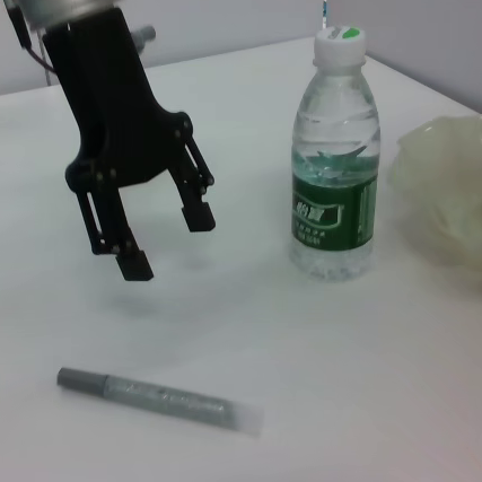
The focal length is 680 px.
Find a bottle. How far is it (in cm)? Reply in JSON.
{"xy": [335, 134], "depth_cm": 45.5}
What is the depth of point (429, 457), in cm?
37.3
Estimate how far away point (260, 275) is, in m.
0.522
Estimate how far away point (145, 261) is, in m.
0.446
